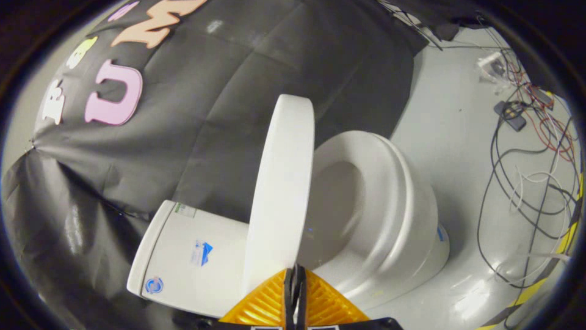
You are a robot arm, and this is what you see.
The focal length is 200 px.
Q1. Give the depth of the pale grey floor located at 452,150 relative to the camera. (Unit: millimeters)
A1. 448mm or so.

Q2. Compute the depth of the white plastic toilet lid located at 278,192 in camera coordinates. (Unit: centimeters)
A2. I'd estimate 13.8cm.

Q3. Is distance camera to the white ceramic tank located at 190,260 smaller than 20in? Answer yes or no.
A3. Yes.

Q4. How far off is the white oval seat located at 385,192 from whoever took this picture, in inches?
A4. 8.0in from the camera.

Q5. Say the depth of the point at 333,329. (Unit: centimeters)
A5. The camera is 5.5cm from the point at 333,329.

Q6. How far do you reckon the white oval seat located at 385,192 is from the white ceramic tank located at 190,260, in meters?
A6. They're about 0.439m apart.

